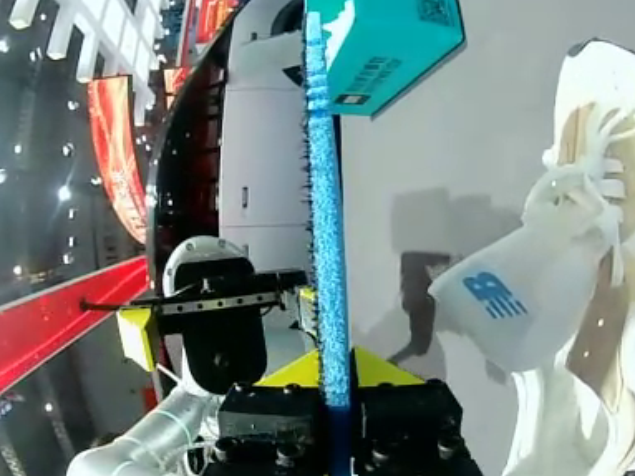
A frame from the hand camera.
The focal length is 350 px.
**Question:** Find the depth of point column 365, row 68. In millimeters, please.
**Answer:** 446 mm

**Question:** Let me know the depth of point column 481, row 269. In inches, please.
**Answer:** 5.2 in

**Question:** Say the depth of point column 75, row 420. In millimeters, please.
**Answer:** 4551 mm

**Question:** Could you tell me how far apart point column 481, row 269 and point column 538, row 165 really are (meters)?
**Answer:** 0.197 m

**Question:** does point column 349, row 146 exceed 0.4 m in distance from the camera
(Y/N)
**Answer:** Y

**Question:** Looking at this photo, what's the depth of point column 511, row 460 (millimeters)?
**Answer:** 159 mm

